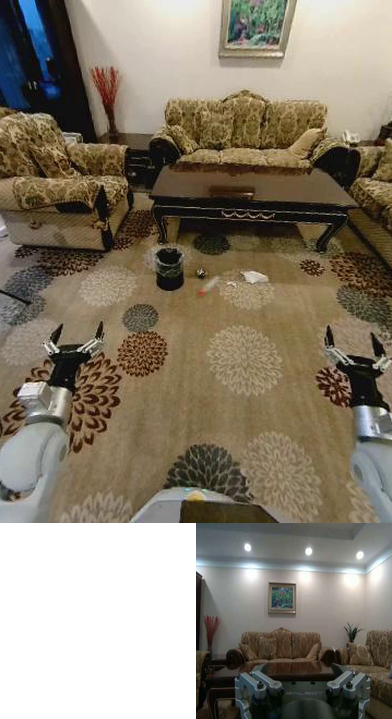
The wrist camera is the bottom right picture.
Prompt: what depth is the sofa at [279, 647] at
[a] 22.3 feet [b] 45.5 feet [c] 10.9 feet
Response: c

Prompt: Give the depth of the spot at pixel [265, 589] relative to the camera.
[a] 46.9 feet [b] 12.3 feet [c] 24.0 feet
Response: b

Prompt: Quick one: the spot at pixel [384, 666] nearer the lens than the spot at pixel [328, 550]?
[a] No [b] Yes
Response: b

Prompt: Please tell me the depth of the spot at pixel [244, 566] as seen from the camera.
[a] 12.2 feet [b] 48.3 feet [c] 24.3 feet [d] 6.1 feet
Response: a

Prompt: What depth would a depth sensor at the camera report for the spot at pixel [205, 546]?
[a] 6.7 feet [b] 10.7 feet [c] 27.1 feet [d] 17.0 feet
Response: b

